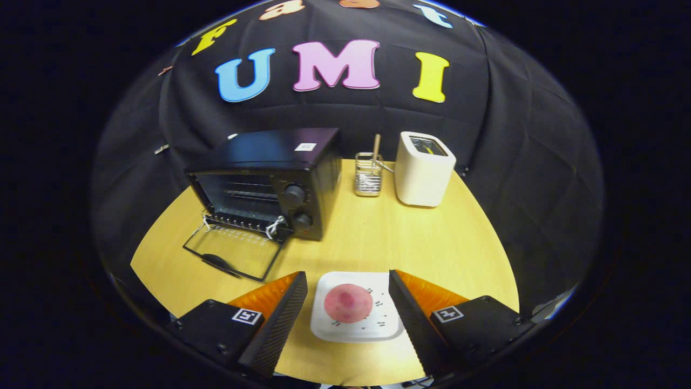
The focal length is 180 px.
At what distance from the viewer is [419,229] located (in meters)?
0.39

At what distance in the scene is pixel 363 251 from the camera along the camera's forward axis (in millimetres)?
343

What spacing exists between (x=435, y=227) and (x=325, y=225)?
0.849 ft

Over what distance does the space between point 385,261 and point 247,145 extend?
0.41m

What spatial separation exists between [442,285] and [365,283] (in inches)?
5.82

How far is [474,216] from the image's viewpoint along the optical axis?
1.344ft

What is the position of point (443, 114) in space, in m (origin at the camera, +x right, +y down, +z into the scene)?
(0.440, -0.471, 0.650)

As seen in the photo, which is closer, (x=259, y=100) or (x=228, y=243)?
(x=228, y=243)

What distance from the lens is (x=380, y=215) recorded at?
0.43 m

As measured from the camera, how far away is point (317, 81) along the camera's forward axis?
556mm

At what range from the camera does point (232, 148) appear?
32.6cm

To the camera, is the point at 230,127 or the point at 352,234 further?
the point at 230,127

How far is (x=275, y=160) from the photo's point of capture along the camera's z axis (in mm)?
263

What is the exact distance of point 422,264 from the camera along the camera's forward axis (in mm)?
307

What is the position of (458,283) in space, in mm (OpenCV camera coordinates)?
(209, 181, 260)

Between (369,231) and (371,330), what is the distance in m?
0.24

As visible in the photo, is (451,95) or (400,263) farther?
(451,95)
